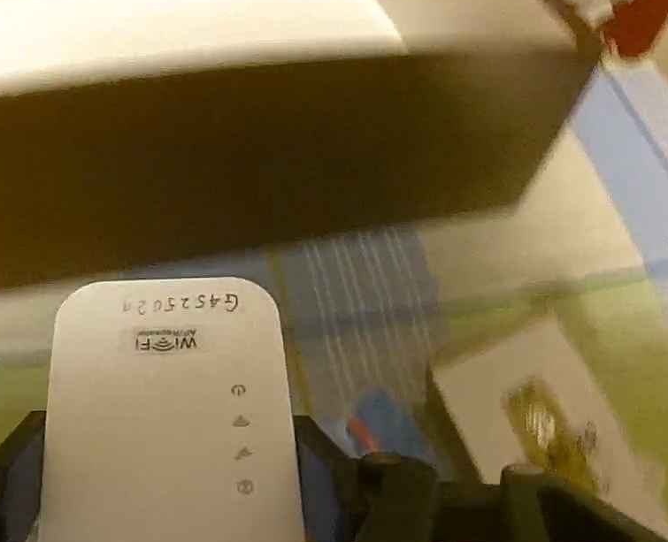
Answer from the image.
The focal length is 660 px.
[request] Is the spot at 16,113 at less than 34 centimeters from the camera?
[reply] yes
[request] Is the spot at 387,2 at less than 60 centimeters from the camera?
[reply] yes
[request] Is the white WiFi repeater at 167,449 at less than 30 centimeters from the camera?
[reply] yes
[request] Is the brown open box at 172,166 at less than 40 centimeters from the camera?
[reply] yes
